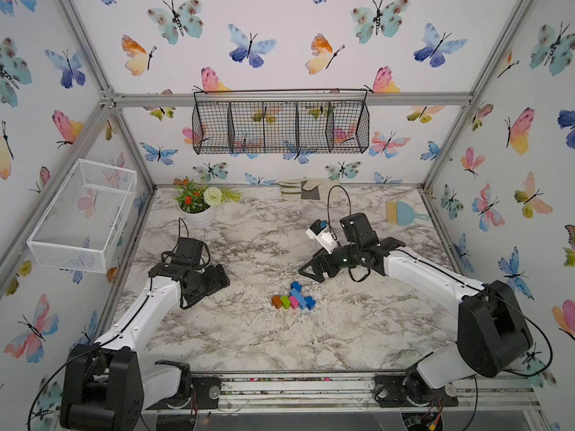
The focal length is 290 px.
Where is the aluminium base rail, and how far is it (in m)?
(303, 394), 0.764 m
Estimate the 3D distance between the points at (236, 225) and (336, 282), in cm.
41.8
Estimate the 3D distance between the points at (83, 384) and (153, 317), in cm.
12.9
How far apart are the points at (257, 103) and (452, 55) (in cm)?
60.3
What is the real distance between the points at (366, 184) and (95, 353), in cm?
112.2
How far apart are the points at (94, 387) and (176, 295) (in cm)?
19.0
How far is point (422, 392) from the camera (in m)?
0.666
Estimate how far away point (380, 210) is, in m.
1.154
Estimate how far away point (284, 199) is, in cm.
119.2
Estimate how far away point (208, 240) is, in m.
1.065
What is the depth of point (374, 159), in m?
1.172
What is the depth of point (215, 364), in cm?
80.5
